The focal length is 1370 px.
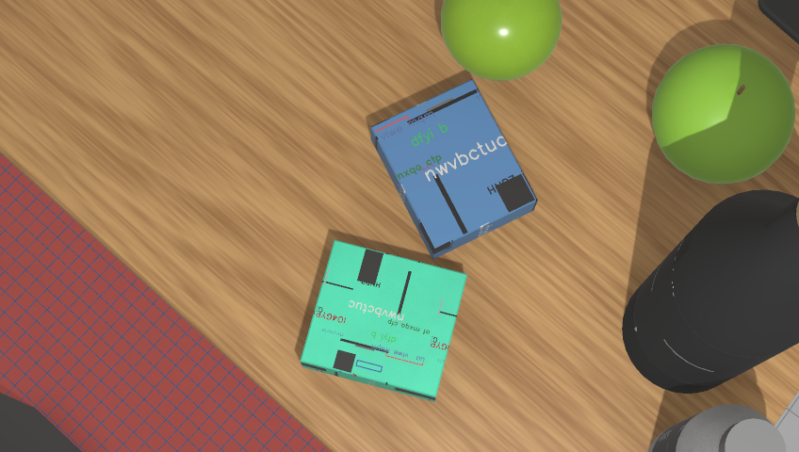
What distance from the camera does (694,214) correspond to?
84.8cm

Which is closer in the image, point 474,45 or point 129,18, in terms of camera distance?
point 474,45

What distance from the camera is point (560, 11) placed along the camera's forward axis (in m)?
0.828

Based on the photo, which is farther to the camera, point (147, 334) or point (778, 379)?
point (147, 334)

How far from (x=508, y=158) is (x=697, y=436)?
0.212 metres

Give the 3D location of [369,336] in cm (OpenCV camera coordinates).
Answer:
(-1.7, 6.5, 79.9)

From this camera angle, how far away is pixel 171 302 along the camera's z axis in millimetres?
832

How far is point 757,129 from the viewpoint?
0.786 m

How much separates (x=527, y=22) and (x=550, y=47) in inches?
1.10

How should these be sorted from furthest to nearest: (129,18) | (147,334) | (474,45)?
(147,334)
(129,18)
(474,45)

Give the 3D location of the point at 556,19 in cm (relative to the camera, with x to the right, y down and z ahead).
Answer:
(9.4, -12.4, 82.3)

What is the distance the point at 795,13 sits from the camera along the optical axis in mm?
872

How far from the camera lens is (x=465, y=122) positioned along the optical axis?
83.3 cm

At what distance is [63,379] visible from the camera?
1.721 meters

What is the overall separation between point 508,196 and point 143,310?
3.309 ft

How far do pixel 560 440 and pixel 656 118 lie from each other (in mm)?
200

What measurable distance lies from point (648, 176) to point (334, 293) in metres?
0.212

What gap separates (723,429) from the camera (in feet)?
2.272

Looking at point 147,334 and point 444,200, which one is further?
point 147,334

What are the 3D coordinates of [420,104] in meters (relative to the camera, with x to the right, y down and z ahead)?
(0.013, -0.074, 0.835)

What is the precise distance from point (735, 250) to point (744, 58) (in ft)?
0.706

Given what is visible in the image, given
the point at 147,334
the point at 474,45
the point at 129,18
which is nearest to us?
the point at 474,45

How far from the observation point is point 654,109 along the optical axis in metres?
0.821
